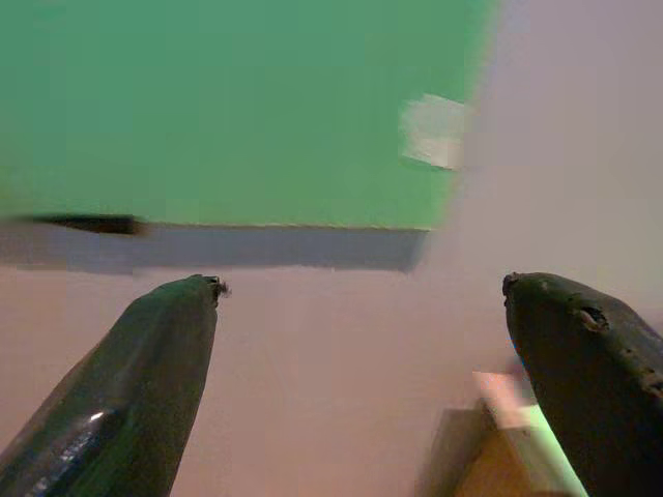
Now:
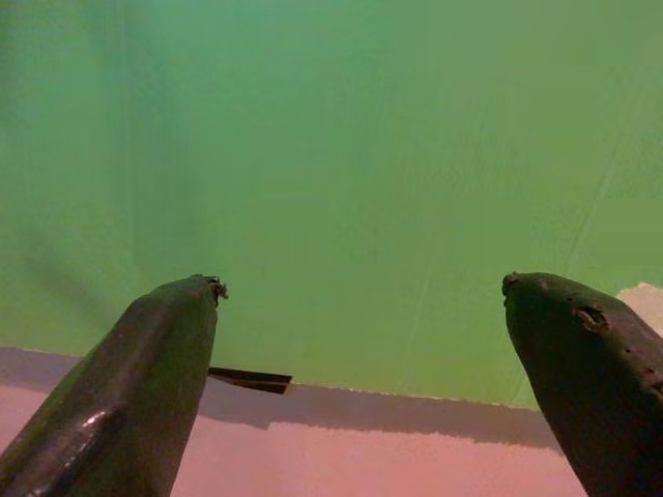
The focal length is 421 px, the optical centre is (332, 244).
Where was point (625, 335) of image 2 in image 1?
on the gripper
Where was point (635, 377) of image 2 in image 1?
on the gripper
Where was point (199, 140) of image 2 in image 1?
out of view
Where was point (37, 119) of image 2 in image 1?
out of view
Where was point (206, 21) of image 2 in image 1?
out of view
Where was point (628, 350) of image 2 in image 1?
on the gripper
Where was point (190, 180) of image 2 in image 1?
out of view
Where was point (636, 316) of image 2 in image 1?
on the gripper
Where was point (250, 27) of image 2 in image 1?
out of view
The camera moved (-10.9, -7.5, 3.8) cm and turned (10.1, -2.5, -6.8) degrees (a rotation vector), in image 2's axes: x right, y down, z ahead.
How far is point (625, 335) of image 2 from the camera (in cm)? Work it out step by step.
Match in image 1: it moves with the camera, so can't triangulate
Estimated depth ≈ 6.6 cm
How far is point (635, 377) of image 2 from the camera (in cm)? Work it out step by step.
Match in image 1: it moves with the camera, so can't triangulate
Estimated depth ≈ 6.1 cm
